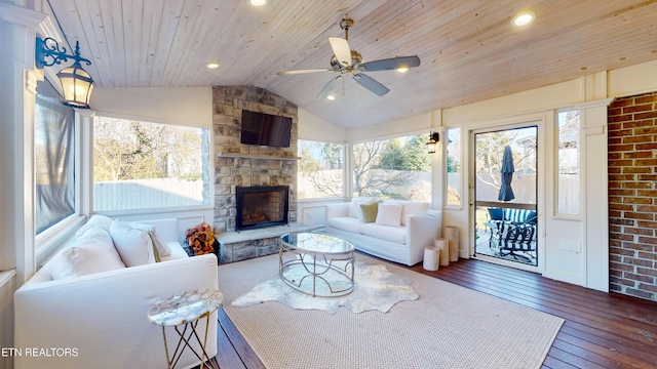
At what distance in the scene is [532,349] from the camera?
2027 mm

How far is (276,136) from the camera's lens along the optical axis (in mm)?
5078

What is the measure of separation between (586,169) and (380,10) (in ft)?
10.0

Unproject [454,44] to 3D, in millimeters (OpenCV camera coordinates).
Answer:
(1392, -1551, 2885)

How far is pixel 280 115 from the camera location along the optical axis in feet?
17.1

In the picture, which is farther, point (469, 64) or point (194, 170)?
point (194, 170)

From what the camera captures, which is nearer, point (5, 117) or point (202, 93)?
point (5, 117)

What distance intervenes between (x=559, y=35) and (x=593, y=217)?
2120 mm

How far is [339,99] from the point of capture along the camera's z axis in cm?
482

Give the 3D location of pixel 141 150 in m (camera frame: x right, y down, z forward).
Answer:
(-2.77, -0.51, 3.85)

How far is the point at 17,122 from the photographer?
1476mm

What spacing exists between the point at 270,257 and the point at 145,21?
3.38 metres

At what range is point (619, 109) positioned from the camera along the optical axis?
2.96 metres

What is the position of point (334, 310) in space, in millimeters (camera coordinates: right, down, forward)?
(56, 1251, 2592)

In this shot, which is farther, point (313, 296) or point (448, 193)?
point (448, 193)

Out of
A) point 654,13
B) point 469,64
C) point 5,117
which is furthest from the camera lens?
point 469,64

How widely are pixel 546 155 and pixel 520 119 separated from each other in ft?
1.95

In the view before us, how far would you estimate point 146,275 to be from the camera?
1.69m

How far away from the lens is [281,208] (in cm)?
525

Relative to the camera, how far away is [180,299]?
167cm

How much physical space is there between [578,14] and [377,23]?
1.76 meters

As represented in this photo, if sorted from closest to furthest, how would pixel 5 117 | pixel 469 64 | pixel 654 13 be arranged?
pixel 5 117 → pixel 654 13 → pixel 469 64

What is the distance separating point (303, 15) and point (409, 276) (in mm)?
3296
